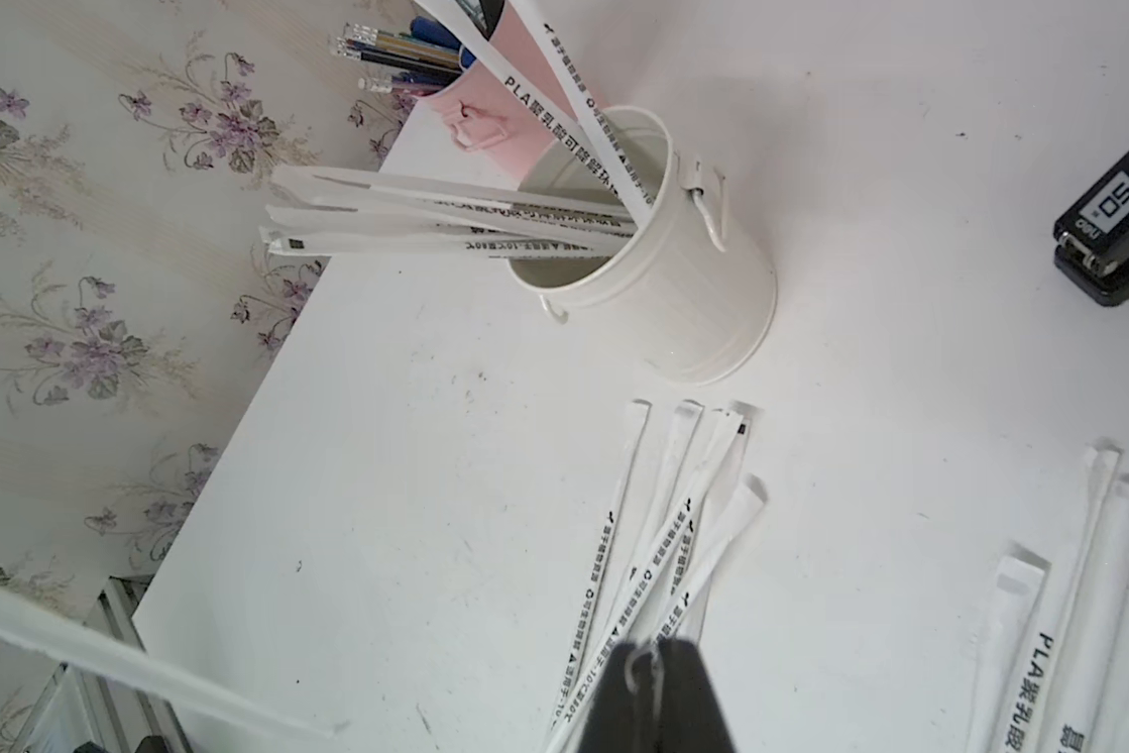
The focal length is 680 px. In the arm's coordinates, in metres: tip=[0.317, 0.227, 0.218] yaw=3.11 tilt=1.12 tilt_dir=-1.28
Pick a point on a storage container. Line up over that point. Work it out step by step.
Storage container: pixel (671, 299)
Going straight down, the gripper lands at: (960, 724)
Gap right in the picture: about -0.075 m
Gap up in the picture: about 0.153 m
Picture right, in the arm's axes = (cos(yaw), sin(yaw)) = (cos(3.11), sin(3.11)) = (-1.000, 0.032)
Picture up, in the arm's axes = (-sin(yaw), cos(yaw)) = (-0.032, -1.000)
Move = gap right * picture right + gap up * picture up = -0.075 * (-1.000, 0.032) + 0.153 * (-0.032, -1.000) = (0.070, -0.155) m
Target = tip + move = (0.317, 0.227) + (0.070, -0.155) = (0.387, 0.072) m
Distance to move = sqrt(0.070^2 + (-0.155)^2) = 0.170 m
Lined up before the move (within 0.02 m)? 0.170 >= 0.02, so no
